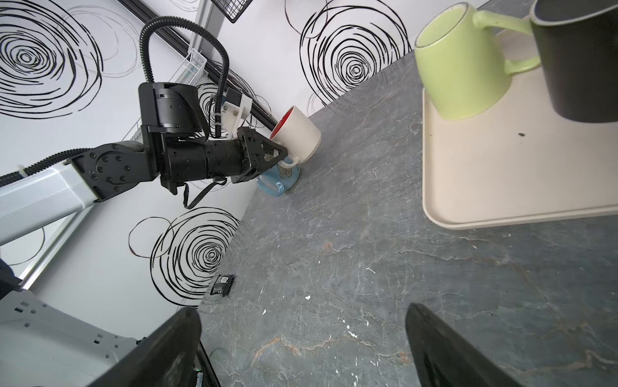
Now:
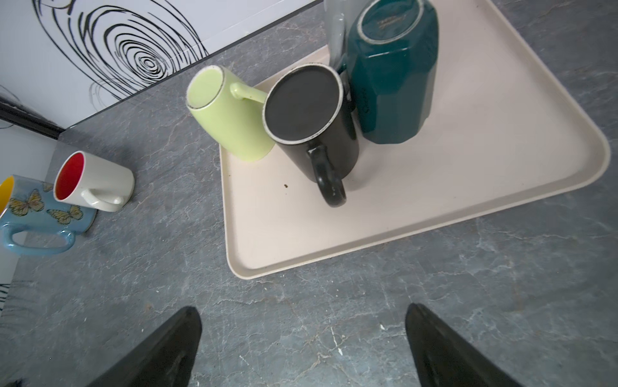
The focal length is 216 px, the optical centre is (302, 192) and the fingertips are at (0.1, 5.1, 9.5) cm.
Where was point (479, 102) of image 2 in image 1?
out of view
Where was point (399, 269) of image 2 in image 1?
out of view
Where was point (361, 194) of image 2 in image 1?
out of view
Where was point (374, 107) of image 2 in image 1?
out of view
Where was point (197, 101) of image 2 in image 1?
[429, 38]
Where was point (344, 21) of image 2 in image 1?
out of view
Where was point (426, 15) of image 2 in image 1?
out of view
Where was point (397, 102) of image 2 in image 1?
out of view
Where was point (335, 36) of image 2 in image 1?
out of view
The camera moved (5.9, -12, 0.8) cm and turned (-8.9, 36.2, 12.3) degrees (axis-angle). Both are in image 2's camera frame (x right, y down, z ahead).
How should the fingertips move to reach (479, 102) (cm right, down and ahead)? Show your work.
Match in image 1: out of view, so can't triangulate
Depth by eye ~ 22.8 cm
Right of the camera ~ 18.7 cm
Down from the camera ~ -8.9 cm
From the fingertips = (right, down, depth) - fingertips = (18.7, -8.9, 22.8) - (0.1, 5.1, 9.5) = (18.6, -14.0, 13.3) cm
Between the fingers? no
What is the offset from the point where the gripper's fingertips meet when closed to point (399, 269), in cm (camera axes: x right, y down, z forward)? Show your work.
Match in image 1: out of view, so can't triangulate
Depth by eye ~ 21.7 cm
Right of the camera ~ 9.7 cm
Down from the camera ~ 7.2 cm
From the fingertips = (right, down, depth) - fingertips = (9.7, 7.2, 21.7) - (0.1, 5.1, 9.5) = (9.6, 2.1, 12.2) cm
Between the fingers? no
